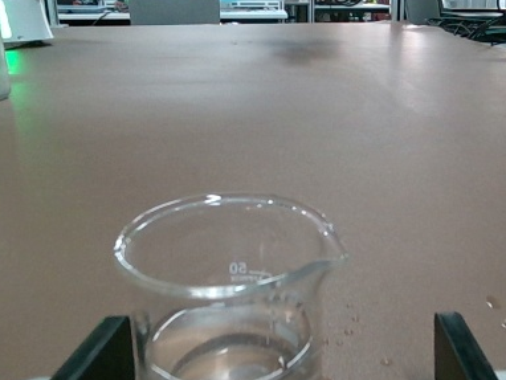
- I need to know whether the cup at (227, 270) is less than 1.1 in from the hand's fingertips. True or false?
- false
